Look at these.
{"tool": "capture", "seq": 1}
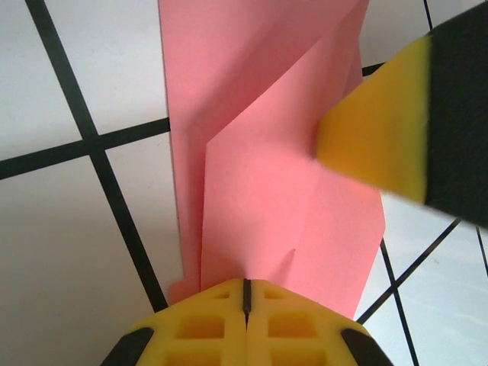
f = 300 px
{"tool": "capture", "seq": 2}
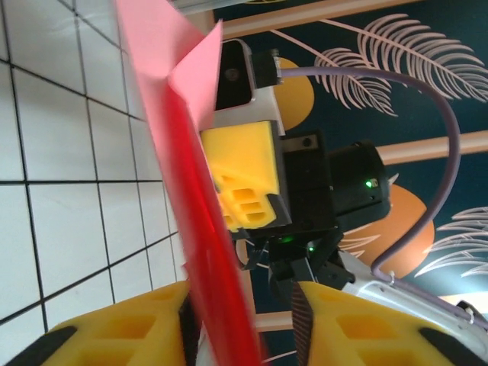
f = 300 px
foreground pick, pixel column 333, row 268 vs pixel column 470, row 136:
pixel column 333, row 268
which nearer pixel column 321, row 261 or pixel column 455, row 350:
pixel column 455, row 350
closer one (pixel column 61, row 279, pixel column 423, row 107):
pixel column 61, row 279
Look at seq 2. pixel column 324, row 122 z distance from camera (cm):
69.4
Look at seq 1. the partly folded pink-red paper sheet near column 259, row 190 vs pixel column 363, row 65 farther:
pixel column 363, row 65
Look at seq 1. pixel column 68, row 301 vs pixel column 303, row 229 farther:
pixel column 303, row 229
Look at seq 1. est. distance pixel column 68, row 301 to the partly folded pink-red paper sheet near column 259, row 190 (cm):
5.8
